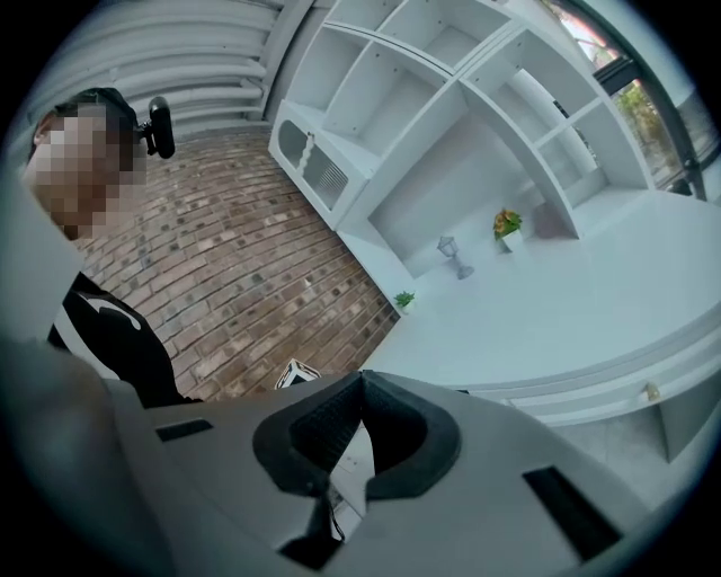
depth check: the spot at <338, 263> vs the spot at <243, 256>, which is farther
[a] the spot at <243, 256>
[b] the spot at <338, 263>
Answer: b
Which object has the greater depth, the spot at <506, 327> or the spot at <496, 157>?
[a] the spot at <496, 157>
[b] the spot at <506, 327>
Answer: a
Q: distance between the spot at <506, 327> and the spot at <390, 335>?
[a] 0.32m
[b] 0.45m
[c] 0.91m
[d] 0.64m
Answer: b
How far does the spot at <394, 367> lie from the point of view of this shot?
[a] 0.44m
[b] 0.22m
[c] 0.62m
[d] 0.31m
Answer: a
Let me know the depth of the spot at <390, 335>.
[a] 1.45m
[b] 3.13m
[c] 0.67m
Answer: c
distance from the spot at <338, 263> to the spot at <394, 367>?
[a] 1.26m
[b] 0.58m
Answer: b
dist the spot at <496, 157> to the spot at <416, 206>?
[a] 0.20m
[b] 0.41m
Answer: b
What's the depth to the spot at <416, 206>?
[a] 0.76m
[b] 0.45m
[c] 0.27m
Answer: a
